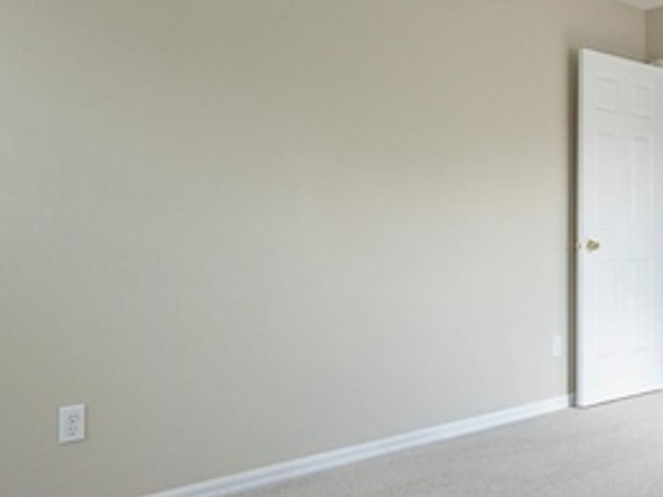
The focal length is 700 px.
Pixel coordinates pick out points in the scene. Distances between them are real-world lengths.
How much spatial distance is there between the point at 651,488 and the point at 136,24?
107 inches

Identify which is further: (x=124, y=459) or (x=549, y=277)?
(x=549, y=277)

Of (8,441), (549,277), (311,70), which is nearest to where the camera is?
(8,441)

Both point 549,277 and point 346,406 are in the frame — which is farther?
point 549,277

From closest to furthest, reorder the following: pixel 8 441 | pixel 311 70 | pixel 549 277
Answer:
pixel 8 441, pixel 311 70, pixel 549 277

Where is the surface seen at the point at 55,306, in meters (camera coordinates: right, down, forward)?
(-0.89, 0.19, 2.75)

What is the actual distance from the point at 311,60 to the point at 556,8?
175 centimetres

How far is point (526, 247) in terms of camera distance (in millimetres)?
3914

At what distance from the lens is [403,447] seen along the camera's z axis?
137 inches

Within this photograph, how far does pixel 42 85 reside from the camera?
106 inches

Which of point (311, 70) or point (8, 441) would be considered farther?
point (311, 70)

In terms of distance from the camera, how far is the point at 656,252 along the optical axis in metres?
4.28

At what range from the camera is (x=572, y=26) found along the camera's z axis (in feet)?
13.4

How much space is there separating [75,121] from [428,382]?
77.1 inches

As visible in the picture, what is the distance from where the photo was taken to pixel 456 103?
3.63m

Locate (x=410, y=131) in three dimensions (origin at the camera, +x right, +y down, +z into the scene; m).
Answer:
(0.41, -0.58, 3.48)

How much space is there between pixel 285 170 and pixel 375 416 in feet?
4.03

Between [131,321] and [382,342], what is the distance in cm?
112

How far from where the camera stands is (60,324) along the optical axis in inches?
109

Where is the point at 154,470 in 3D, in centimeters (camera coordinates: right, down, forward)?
(-61, 82, 294)

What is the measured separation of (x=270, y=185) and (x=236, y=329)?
1.99ft

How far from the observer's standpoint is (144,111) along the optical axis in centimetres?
287

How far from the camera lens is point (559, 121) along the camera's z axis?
4.02 meters
